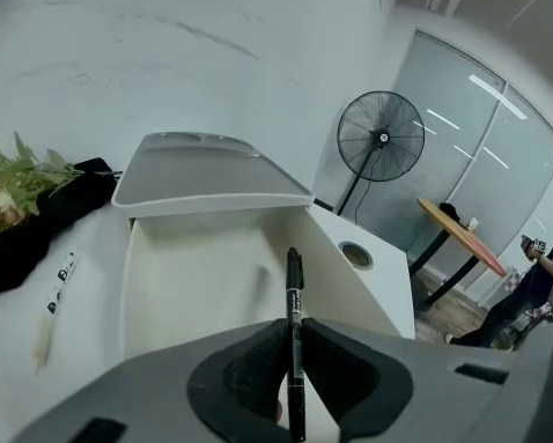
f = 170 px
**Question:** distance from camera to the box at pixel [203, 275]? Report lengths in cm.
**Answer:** 15.9

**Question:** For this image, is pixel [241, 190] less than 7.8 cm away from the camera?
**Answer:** No

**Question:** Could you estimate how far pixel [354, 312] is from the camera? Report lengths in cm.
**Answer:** 13.1

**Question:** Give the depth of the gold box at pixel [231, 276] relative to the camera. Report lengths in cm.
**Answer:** Not in frame

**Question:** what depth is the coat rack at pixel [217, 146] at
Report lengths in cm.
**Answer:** No coat rack in view

